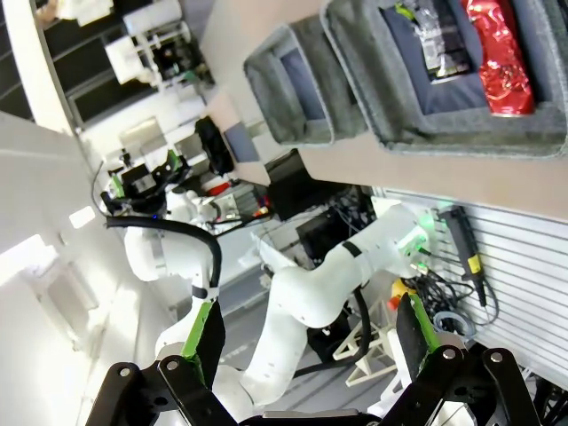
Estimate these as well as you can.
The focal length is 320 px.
**What is the depth value of point [358, 62] in cm? Return JSON.**
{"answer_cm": 39.6}

**What depth would a depth sensor at the camera report for point [33, 250] in cm? Return JSON.**
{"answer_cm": 226.4}

**How much distance separates the camera from point [278, 127] in cm? Return JSON.**
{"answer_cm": 75.0}

